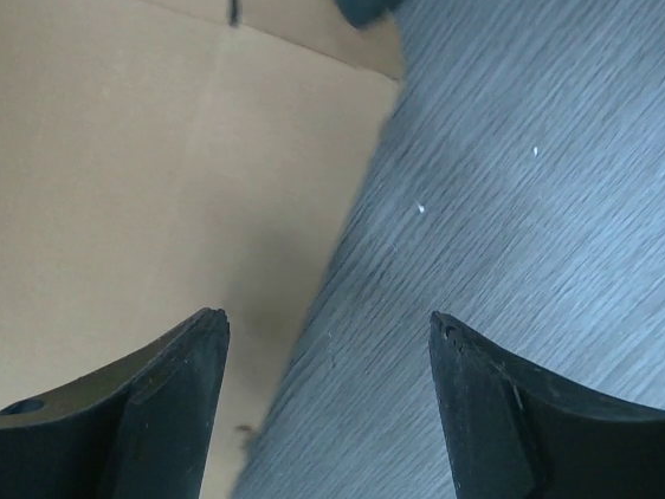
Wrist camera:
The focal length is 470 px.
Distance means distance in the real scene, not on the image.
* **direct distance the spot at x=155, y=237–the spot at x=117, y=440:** 166 mm
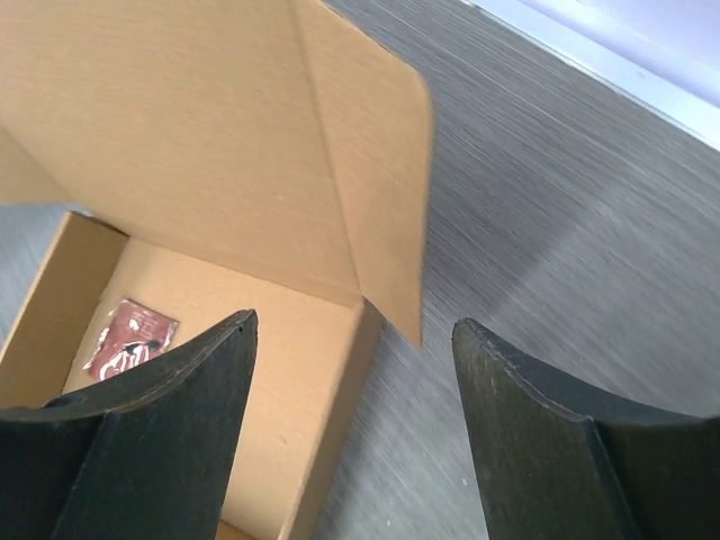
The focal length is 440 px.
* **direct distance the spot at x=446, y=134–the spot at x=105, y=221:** 304 mm
